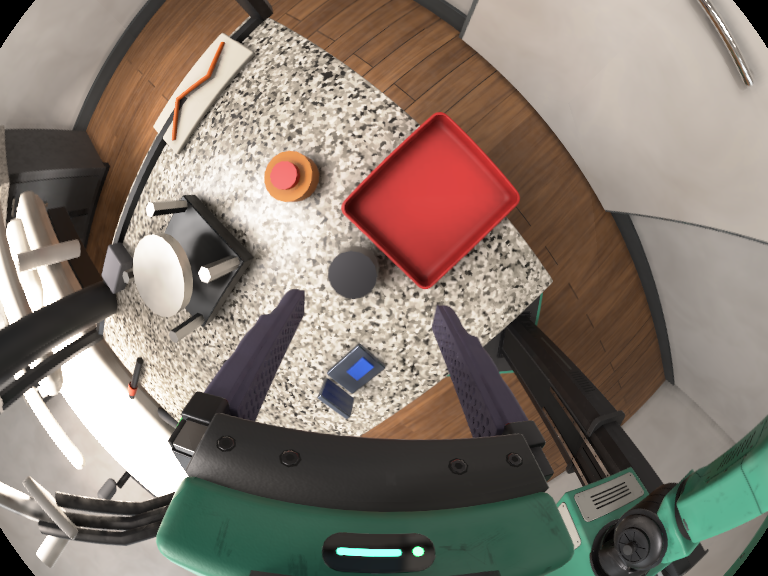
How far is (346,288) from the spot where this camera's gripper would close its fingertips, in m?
0.101

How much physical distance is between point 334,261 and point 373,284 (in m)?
0.043

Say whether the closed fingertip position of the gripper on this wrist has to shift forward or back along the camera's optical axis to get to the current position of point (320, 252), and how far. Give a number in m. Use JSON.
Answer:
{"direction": "forward", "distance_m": 0.119}

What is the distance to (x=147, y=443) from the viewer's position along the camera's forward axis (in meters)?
0.588

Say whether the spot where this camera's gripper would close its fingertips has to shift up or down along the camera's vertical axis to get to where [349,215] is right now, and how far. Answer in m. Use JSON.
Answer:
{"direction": "up", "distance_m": 0.082}

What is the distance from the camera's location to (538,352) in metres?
0.747

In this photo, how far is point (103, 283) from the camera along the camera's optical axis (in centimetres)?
30.3

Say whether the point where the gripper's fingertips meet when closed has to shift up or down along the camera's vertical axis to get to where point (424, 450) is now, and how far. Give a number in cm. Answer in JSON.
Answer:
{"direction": "down", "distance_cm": 2.4}

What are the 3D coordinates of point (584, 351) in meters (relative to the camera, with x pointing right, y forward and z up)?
(1.228, 1.326, -0.389)

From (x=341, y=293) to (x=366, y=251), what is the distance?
0.160 ft

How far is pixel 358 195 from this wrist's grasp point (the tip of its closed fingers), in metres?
0.144

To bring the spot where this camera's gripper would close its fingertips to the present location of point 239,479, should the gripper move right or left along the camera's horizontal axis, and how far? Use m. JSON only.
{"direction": "left", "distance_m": 0.020}

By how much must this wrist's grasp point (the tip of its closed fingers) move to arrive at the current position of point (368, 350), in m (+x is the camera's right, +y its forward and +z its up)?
(-0.010, 0.150, -0.061)

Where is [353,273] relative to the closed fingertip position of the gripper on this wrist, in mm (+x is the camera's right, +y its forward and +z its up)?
(-20, 92, 27)

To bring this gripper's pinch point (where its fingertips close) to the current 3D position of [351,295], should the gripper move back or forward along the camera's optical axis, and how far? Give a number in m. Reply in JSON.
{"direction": "forward", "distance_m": 0.098}

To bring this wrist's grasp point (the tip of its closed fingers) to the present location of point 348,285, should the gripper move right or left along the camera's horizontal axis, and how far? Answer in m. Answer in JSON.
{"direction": "left", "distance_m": 0.026}

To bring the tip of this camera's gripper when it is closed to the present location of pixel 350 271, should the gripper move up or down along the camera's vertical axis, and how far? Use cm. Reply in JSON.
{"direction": "up", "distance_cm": 2.9}

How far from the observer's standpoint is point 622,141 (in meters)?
0.619

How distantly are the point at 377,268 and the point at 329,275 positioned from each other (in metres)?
0.048

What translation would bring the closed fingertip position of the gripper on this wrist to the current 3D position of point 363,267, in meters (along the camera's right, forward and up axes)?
(-0.011, 0.089, 0.033)
